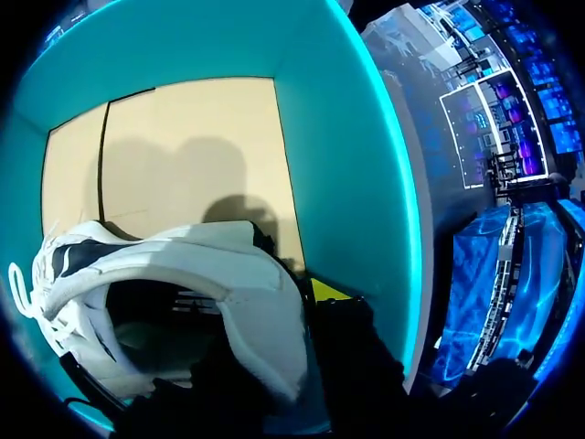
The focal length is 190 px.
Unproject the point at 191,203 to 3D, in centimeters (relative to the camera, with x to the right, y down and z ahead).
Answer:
(-9.9, -0.7, 16.3)

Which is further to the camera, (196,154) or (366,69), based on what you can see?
(196,154)

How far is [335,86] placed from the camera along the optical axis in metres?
0.103

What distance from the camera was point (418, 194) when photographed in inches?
11.46

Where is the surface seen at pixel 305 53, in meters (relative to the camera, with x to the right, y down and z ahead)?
(0.007, -0.130, 0.121)

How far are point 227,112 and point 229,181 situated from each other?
7.6 cm

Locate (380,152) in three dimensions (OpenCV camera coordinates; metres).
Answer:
(0.040, -0.028, 0.084)

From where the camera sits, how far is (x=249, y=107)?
0.186 meters

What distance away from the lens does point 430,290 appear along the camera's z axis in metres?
0.304

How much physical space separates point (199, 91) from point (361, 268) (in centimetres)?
23.0

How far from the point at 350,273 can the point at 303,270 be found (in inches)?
3.27

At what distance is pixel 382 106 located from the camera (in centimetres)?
7.6

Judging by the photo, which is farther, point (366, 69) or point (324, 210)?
point (324, 210)

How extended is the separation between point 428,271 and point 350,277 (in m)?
0.286

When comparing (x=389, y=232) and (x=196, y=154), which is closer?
(x=389, y=232)

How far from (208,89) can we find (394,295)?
0.814ft

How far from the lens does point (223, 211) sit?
174 millimetres

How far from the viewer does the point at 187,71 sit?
0.465 feet

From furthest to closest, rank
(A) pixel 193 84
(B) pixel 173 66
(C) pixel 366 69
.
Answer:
(A) pixel 193 84
(B) pixel 173 66
(C) pixel 366 69

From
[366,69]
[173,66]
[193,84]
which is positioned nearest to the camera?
[366,69]

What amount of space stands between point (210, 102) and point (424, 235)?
0.382 metres

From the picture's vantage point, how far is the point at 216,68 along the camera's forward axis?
15.3 cm

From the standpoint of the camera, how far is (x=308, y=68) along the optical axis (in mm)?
124
